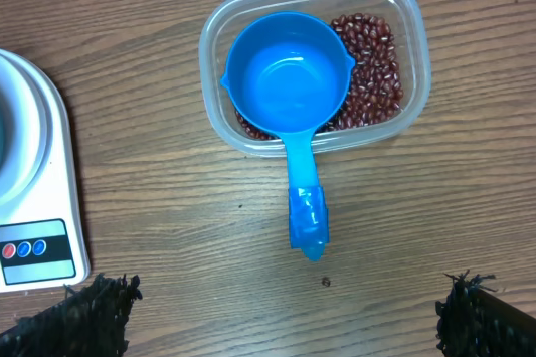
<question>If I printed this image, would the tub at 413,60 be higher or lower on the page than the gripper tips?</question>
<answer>The tub at 413,60 is higher in the image.</answer>
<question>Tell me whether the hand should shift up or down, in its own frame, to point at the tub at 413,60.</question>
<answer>You'd move up.</answer>
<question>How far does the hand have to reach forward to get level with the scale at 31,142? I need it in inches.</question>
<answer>Roughly 7.3 inches ahead of the tips.</answer>
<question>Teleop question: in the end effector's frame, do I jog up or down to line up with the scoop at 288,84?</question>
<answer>Shift up.</answer>
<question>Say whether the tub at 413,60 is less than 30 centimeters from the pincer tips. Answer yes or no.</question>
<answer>yes</answer>
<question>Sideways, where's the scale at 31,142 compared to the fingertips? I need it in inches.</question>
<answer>Around 8.6 inches left.</answer>
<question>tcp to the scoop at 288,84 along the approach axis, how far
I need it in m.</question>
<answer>0.204 meters or so.</answer>
